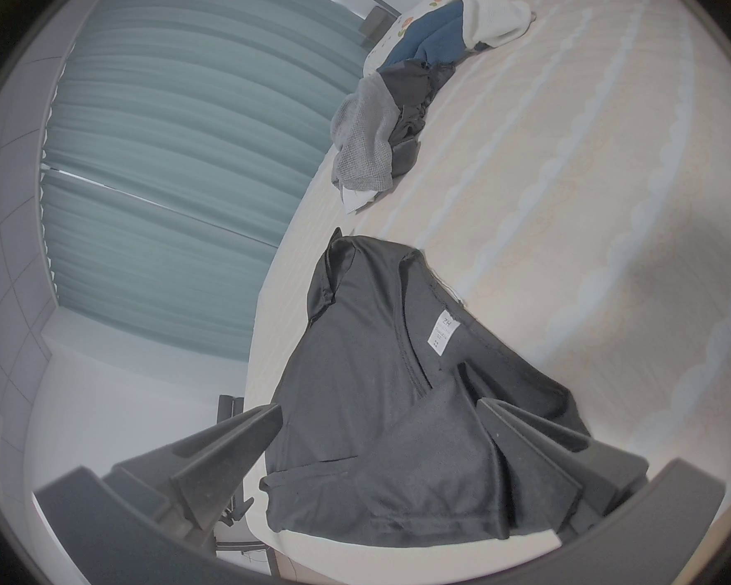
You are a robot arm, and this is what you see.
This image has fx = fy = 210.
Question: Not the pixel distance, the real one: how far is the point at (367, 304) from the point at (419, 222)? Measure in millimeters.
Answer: I get 112 mm.

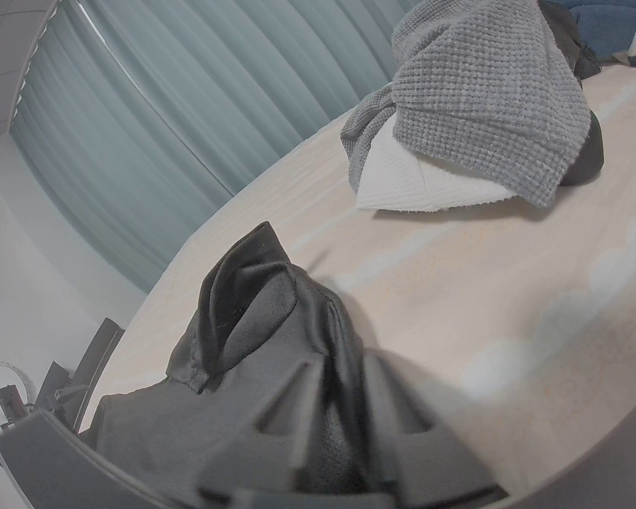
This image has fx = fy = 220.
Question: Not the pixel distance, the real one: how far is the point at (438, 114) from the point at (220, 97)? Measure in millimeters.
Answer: I get 1434 mm.

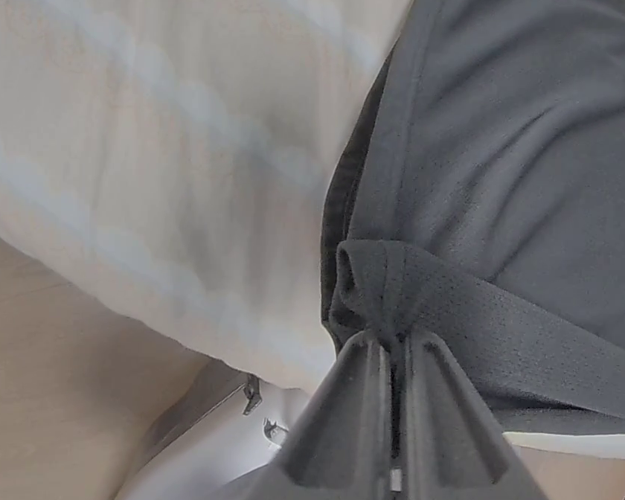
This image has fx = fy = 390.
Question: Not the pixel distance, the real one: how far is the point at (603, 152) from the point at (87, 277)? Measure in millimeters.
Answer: I get 340 mm.

